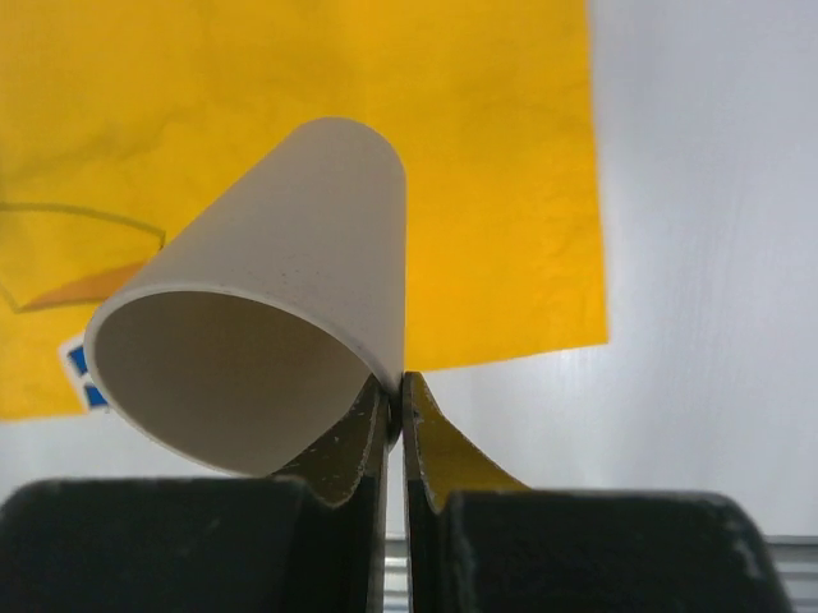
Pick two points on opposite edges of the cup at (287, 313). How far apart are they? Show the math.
Actual size ~ 12.4 cm
Edges: (152, 437), (405, 206)
Size in pixels = sqrt((405 - 152)**2 + (437 - 206)**2) = 343 px
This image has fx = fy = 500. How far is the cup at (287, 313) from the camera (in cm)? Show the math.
Distance from the camera = focal length * actual size / size in pixels = 500 * 12.4 / 343 = 18.1 cm
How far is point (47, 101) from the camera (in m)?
0.364
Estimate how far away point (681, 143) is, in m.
0.337
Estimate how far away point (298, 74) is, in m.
0.344
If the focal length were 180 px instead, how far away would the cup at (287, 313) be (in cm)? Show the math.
Distance from the camera = focal length * actual size / size in pixels = 180 * 12.4 / 343 = 6.5 cm
